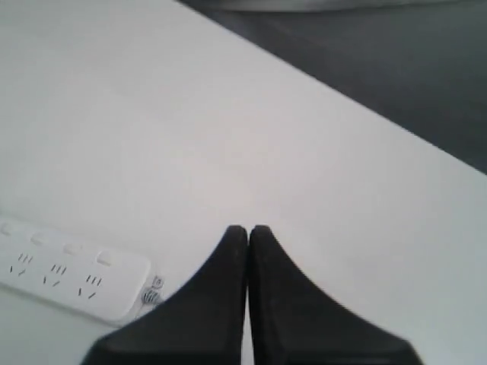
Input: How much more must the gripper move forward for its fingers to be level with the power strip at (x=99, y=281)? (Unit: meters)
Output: Ignoring sideways offset, the power strip at (x=99, y=281) is ahead of the fingertips along the gripper's pointing direction by 0.218 metres.
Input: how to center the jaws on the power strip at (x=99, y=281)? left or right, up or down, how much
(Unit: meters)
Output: The gripper is lined up with the power strip at (x=99, y=281) once it moves 0.144 metres to the left and 0.168 metres down.
